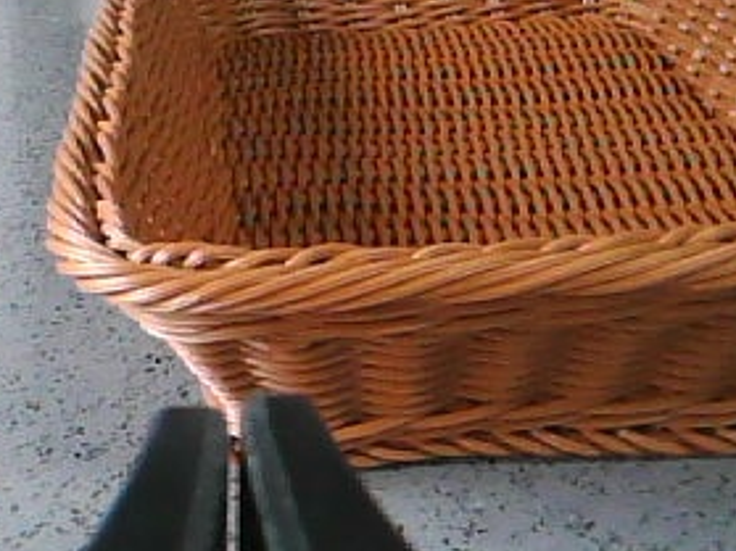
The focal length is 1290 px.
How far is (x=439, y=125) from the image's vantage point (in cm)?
44.9

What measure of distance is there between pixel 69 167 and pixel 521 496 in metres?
0.126

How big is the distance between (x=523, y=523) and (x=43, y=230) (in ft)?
0.634

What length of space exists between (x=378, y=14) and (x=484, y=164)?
14.0 centimetres

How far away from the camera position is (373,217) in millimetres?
397

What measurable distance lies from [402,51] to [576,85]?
71 mm

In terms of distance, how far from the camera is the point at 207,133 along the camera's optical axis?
42.2 centimetres

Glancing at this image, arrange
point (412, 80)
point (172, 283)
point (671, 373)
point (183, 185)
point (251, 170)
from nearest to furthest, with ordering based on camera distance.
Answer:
point (172, 283), point (671, 373), point (183, 185), point (251, 170), point (412, 80)

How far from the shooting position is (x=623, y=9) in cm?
53.7

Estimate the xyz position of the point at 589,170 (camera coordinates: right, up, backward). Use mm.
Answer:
(71, 34, -425)

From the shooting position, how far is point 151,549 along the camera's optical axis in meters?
0.088

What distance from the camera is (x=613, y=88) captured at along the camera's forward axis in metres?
0.479

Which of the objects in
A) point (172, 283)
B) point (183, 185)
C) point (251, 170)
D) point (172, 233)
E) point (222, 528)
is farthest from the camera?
point (251, 170)

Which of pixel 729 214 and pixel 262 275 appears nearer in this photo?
pixel 262 275

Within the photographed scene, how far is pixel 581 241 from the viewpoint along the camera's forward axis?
0.865ft

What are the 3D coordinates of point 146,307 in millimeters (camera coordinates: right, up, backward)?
(-44, -6, -254)

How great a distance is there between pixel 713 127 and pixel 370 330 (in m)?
0.230

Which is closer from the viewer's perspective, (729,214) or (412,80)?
(729,214)

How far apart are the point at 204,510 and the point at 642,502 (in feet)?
0.707

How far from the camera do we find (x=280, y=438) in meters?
0.105

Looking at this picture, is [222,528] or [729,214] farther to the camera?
[729,214]

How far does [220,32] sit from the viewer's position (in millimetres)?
525

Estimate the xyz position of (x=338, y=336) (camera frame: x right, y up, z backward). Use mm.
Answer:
(-6, -12, -261)
